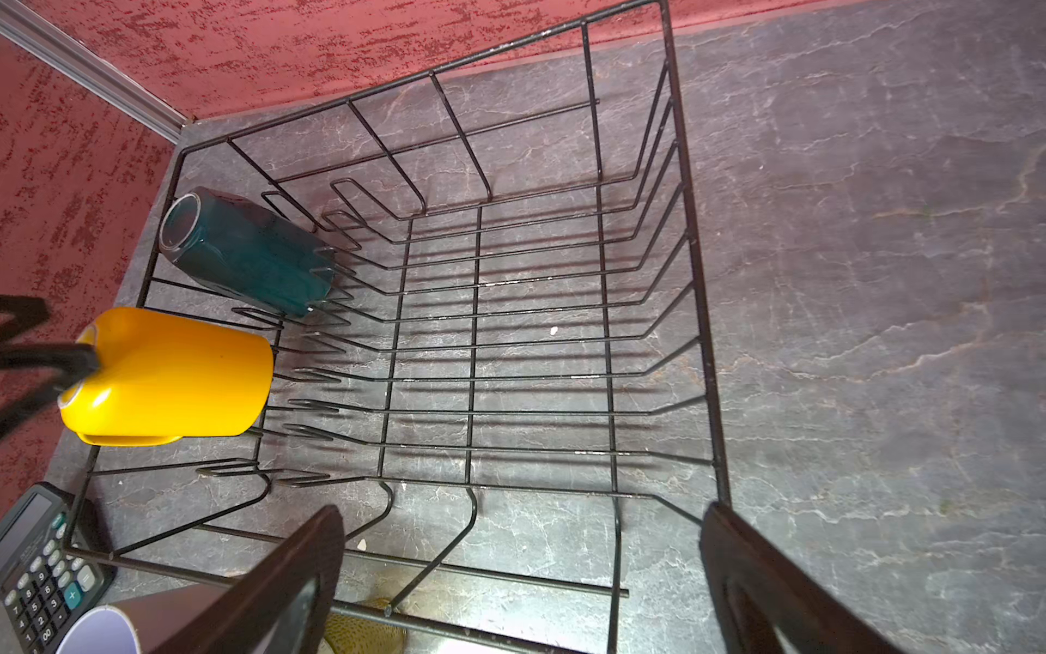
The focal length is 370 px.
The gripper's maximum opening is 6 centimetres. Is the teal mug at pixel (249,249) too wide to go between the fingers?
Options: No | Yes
Yes
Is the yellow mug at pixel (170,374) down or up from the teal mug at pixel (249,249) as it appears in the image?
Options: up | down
down
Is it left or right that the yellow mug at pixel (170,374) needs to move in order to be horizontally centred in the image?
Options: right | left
right
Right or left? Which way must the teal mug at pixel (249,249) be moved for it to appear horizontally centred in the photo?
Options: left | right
right
